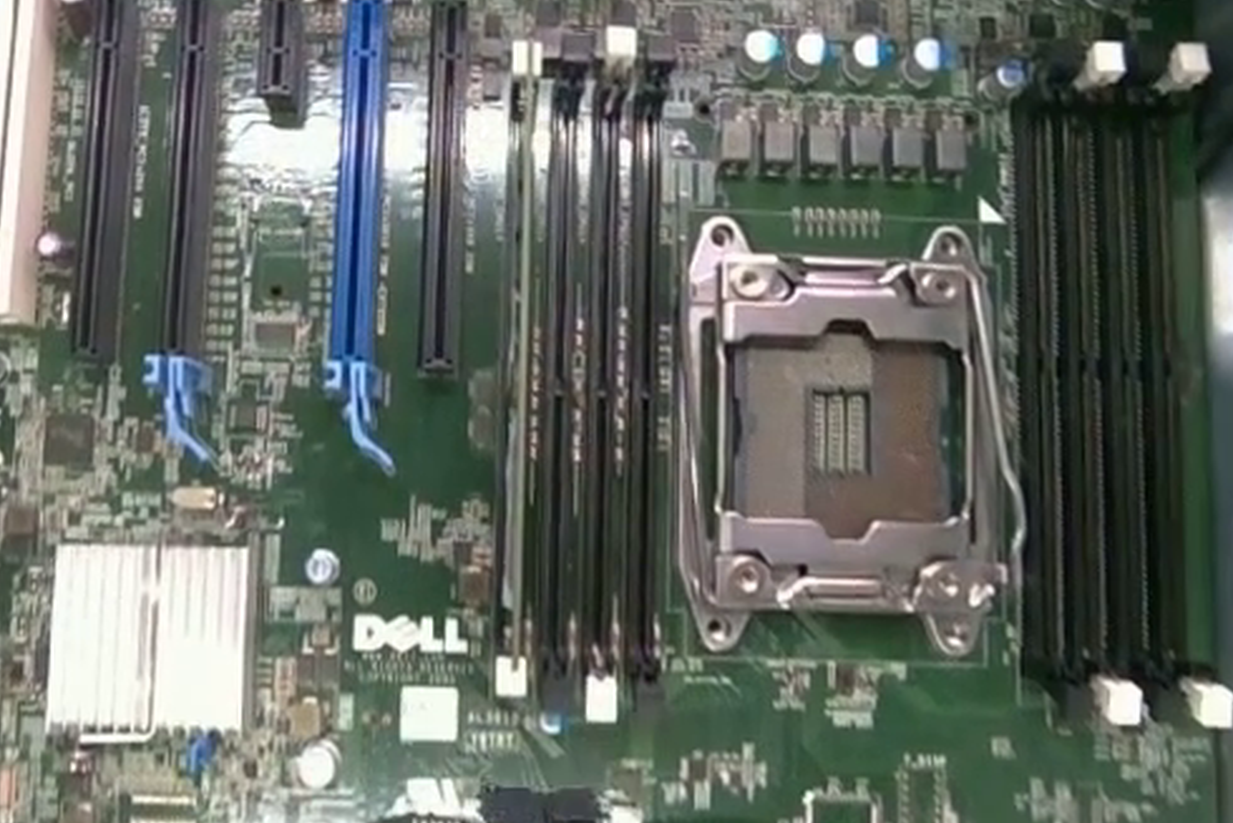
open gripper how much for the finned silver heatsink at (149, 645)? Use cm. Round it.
roughly 5 cm
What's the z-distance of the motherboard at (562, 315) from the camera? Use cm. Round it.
roughly 24 cm
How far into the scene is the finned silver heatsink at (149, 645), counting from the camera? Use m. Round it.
roughly 0.22 m
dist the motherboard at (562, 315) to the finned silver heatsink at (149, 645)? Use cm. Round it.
roughly 12 cm
